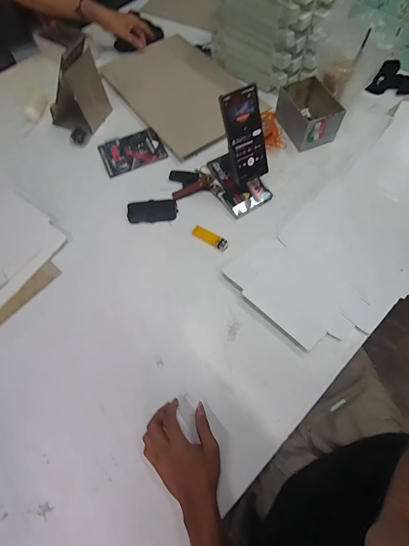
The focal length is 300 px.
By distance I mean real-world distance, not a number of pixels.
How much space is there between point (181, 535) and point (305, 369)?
31.0cm

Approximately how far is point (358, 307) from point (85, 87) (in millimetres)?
774

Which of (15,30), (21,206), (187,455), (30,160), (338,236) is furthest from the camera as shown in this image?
(15,30)

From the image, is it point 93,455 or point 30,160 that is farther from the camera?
point 30,160

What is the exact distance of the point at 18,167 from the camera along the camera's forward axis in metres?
0.74

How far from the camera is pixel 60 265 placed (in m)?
0.63

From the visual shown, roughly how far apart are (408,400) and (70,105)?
147.1 centimetres

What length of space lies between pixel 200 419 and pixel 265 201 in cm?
45.5

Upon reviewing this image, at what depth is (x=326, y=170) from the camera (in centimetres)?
69.1

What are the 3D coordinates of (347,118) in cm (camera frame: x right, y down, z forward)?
(35.0, -37.9, 72.5)

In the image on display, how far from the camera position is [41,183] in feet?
2.36

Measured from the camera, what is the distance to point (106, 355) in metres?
0.53

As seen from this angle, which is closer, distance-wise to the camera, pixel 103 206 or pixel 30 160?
pixel 103 206

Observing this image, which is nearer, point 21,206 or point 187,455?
point 187,455

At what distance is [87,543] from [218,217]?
0.60 metres

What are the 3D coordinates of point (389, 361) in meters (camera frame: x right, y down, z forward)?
(0.736, 0.353, 1.159)

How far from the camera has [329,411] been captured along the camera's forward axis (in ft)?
1.76

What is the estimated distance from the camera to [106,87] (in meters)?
0.85

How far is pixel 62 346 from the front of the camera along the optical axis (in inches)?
20.99

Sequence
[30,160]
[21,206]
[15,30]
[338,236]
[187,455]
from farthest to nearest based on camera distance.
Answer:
1. [15,30]
2. [30,160]
3. [21,206]
4. [338,236]
5. [187,455]

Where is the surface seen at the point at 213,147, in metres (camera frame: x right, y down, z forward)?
(0.021, -0.306, 0.726)

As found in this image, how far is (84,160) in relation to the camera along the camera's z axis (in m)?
0.76

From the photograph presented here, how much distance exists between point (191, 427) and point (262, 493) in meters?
0.17
